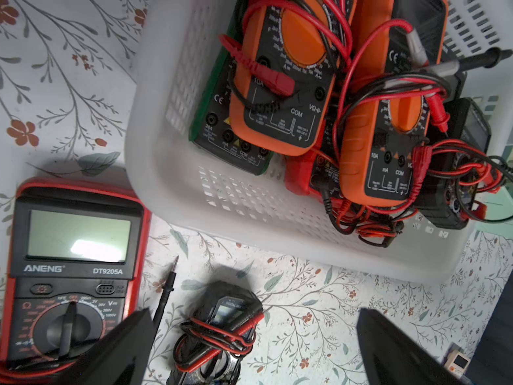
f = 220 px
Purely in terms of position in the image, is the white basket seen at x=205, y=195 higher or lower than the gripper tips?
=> Higher
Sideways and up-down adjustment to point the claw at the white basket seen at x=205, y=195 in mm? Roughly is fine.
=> Left 30 mm; up 23 mm
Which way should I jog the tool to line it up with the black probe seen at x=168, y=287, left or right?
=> Left
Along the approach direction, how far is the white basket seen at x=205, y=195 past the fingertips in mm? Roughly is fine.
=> 67 mm
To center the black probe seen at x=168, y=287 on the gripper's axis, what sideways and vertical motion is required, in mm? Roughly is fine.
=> Left 82 mm; down 85 mm
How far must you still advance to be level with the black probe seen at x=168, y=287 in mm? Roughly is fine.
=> 93 mm
